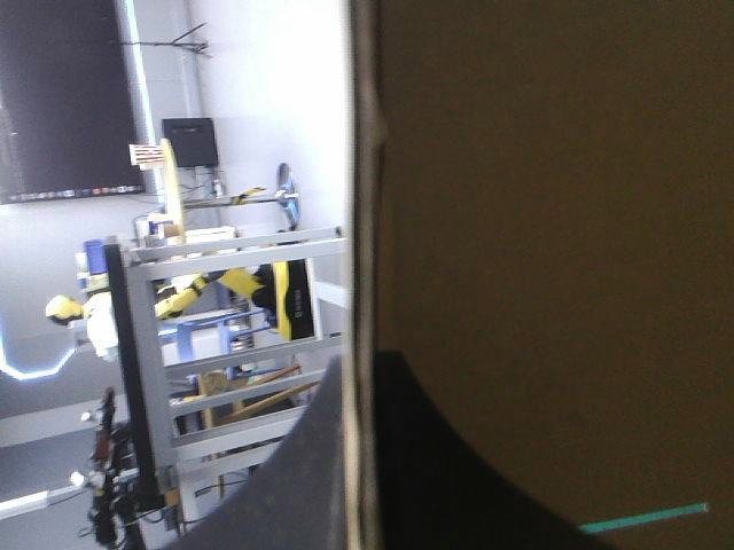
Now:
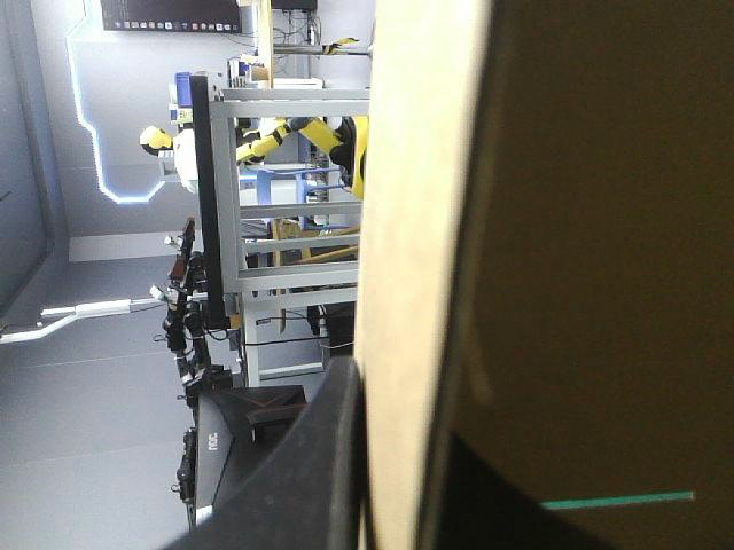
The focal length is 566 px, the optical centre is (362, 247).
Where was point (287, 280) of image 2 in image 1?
[223, 442]
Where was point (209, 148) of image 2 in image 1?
[127, 315]
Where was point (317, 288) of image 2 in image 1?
[255, 445]
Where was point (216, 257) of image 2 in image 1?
[143, 428]
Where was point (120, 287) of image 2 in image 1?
[33, 476]
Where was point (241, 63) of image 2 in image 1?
[151, 223]
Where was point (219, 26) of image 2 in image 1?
[121, 189]
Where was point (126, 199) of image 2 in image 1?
[32, 375]
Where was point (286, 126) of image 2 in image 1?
[203, 277]
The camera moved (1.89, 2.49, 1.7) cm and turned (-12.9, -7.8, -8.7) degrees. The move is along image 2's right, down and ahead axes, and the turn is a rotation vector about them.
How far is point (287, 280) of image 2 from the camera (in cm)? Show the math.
In image 1: (223, 442)
Lens distortion: small
Without the rotation = (223, 442) rotated by (12.9, 7.8, 8.7) degrees = (290, 289)
Shift in y = 289 − 280 = 9 px, too small to triangulate
Depth by eye ≈ 185.9 cm
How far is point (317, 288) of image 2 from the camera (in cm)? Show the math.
In image 1: (255, 445)
Lens distortion: small
Without the rotation = (255, 445) rotated by (12.9, 7.8, 8.7) degrees = (319, 297)
Shift in y = 297 − 288 = 9 px, too small to triangulate
Depth by eye ≈ 199.3 cm
